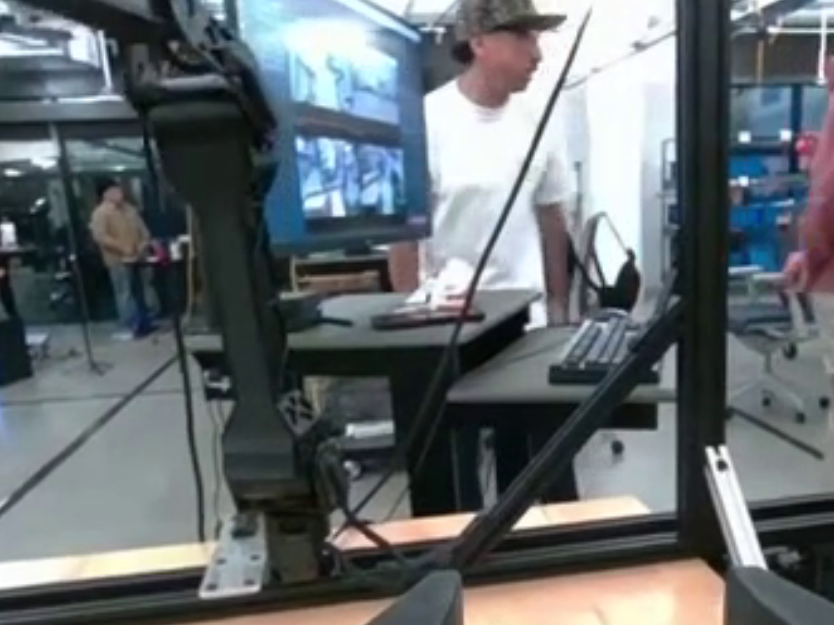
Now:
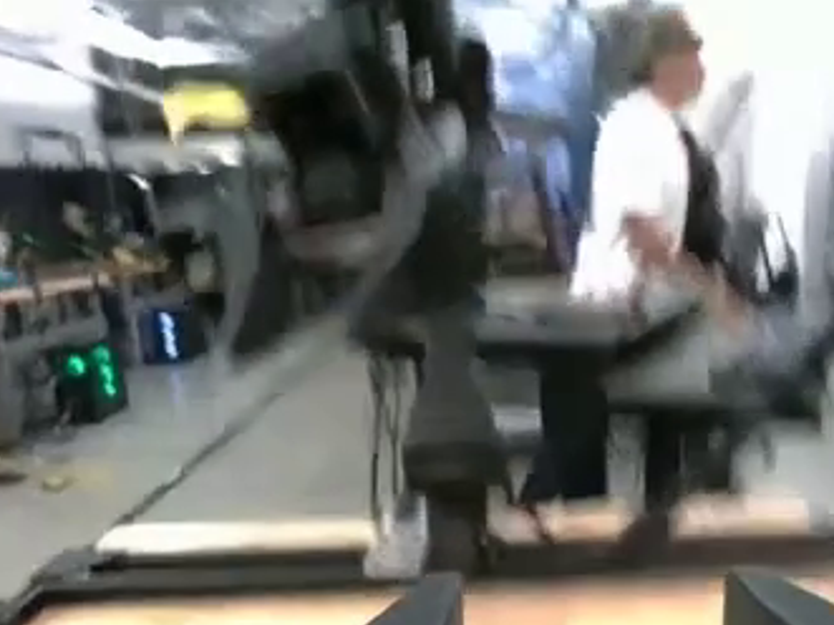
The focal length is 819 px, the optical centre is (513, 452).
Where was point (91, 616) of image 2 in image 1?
out of view
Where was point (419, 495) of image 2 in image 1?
[256, 511]
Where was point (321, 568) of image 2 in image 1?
[152, 596]
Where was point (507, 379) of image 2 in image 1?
[354, 388]
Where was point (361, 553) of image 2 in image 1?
[197, 576]
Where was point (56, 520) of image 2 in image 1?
out of view
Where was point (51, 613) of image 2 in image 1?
out of view
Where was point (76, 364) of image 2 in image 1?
out of view
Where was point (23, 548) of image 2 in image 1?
out of view
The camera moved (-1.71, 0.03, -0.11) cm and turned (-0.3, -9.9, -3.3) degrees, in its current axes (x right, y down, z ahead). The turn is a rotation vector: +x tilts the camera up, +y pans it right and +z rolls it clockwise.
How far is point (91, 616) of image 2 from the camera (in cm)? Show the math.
Match in image 1: out of view, so can't triangulate
Depth ≈ 68.9 cm
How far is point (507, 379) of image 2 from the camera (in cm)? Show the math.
Match in image 1: (354, 388)
Lens distortion: small
With the camera's turn undone = (354, 388) rotated by (0.3, 9.9, 3.3) degrees = (501, 380)
Parallax in x = 501 − 507 = -6 px, too small to triangulate
Depth ≈ 121.9 cm
